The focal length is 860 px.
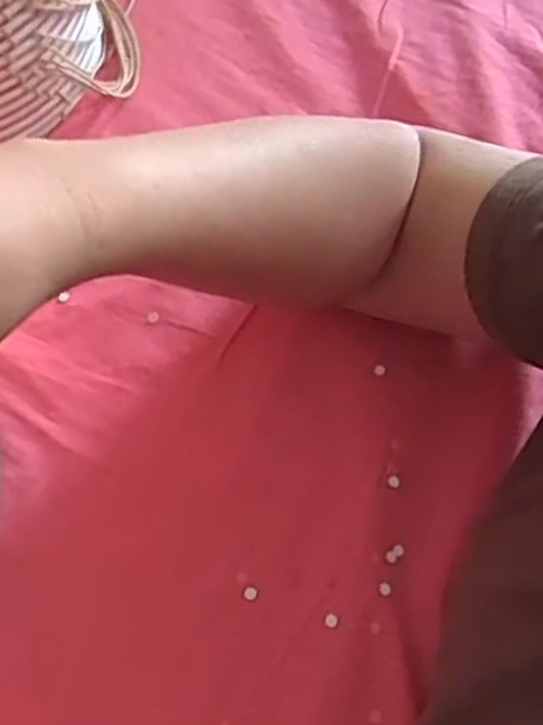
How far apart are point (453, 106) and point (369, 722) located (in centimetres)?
31.5

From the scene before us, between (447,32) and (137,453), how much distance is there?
0.994ft

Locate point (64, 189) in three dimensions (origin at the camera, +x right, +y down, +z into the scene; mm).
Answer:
(-59, -50, 244)

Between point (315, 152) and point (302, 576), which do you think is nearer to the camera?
point (315, 152)

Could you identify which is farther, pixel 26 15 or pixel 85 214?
pixel 26 15

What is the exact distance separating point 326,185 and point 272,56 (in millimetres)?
197

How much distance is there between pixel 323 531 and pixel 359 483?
2.7 cm

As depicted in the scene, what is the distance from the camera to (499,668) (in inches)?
11.92

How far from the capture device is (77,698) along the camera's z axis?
36.2 centimetres

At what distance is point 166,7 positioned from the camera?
1.653ft

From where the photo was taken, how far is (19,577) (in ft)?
1.24

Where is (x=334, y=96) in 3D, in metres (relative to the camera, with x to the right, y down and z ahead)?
(0.036, -0.153, 0.485)

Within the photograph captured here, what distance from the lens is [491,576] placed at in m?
0.33

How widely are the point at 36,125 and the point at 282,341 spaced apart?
0.591ft

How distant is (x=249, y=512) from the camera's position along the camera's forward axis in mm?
396

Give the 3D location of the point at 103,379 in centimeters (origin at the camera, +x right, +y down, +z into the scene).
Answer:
(-8.1, 0.8, 41.6)

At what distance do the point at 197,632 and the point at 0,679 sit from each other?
0.08m

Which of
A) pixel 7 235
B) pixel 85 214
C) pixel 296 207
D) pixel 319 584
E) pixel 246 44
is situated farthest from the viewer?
pixel 246 44

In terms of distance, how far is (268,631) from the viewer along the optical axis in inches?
14.75

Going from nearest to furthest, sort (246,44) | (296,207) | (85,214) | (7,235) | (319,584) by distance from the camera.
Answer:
1. (7,235)
2. (85,214)
3. (296,207)
4. (319,584)
5. (246,44)

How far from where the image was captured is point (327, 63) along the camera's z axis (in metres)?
0.49

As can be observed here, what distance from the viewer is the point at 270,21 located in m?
0.50
